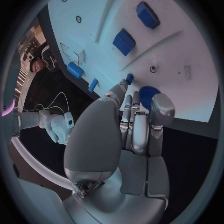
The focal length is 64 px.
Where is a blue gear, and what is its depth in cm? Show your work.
Pixel: (149, 97)
Opposite edges: (142, 105), (152, 87)
Span in pixels = √((152 − 142)² + (105 − 87)²) = 21 px
Real span ≈ 4.1 cm
Distance = focal length × real span ÷ span in pixels = 64 × 4.1 ÷ 21 = 12.5 cm
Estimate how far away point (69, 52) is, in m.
0.117
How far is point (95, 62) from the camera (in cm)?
14.2
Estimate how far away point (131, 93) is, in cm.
16.7
